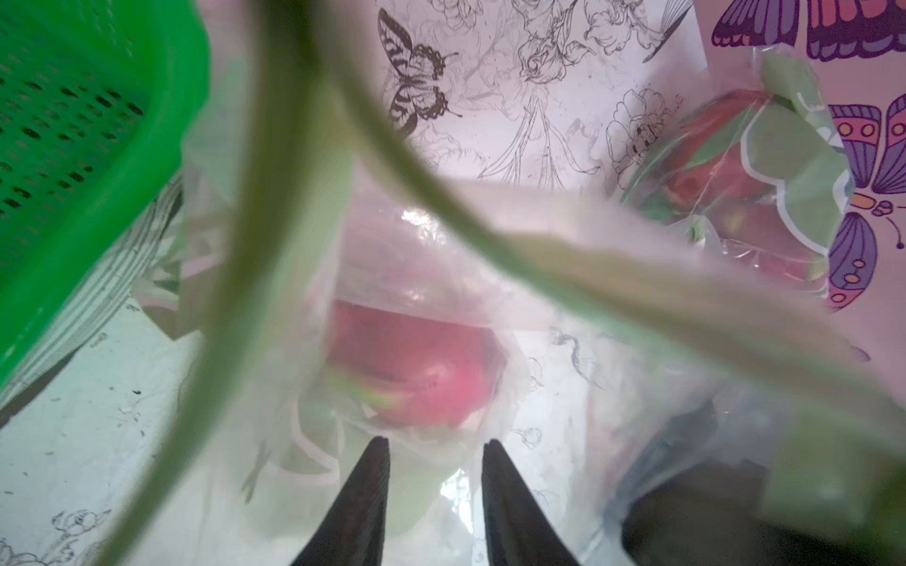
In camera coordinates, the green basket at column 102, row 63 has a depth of 6.8 inches.
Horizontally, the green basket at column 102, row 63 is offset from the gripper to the left.
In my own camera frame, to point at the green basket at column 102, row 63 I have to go up.
